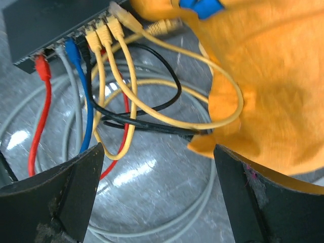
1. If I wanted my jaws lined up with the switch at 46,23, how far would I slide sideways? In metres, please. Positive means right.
-0.14
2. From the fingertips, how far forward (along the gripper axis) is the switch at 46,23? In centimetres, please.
17
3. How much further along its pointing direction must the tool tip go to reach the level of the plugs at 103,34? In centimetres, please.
15
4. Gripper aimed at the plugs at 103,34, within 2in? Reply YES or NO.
NO
